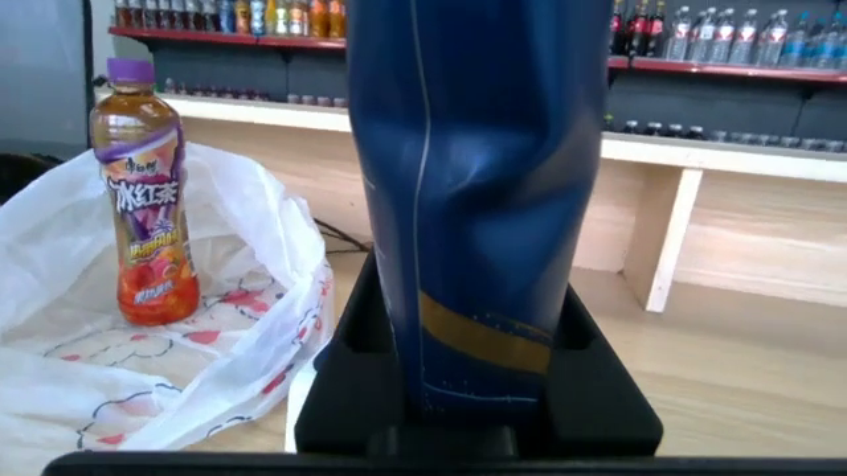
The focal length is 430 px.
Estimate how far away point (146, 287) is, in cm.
37.0
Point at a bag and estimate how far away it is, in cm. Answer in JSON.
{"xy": [115, 385], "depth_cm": 30.2}
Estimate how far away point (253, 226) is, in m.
0.443
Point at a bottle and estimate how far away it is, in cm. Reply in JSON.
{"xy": [136, 130], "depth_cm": 33.3}
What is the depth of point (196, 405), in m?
0.270
